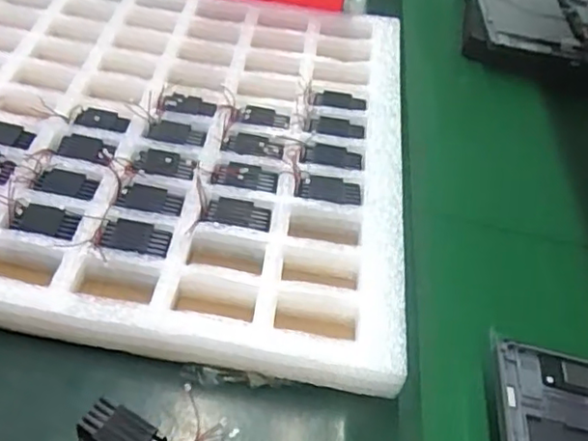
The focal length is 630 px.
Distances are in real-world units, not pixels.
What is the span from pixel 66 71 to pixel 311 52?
199 millimetres

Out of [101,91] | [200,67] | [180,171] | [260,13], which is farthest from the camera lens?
[260,13]

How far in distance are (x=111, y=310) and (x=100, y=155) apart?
12.4 cm

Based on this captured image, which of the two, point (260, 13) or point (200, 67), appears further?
point (260, 13)

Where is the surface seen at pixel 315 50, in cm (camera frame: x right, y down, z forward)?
(1.7, -14.2, 52.9)

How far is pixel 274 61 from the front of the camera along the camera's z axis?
19.98 inches

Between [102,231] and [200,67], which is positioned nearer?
[102,231]

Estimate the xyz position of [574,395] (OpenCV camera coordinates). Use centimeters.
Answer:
(14.2, 8.9, 33.7)

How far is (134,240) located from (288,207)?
0.312 feet

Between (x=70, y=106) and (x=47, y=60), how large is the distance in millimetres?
68

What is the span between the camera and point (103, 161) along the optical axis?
389 millimetres

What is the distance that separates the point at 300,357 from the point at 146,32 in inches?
12.95

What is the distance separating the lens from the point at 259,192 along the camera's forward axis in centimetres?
38.8

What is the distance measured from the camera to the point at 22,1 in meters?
0.525

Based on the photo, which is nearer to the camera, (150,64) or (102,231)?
(102,231)

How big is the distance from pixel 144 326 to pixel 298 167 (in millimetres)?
155

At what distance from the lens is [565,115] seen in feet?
2.373

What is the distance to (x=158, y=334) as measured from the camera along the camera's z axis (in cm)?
30.9

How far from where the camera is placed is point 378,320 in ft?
1.085

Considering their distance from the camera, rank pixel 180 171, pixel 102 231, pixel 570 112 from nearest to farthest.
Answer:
1. pixel 102 231
2. pixel 180 171
3. pixel 570 112

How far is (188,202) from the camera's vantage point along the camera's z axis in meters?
0.376

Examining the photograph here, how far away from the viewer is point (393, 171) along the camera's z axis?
0.413 meters

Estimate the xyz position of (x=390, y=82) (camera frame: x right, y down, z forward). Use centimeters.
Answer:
(7.4, -10.7, 49.6)
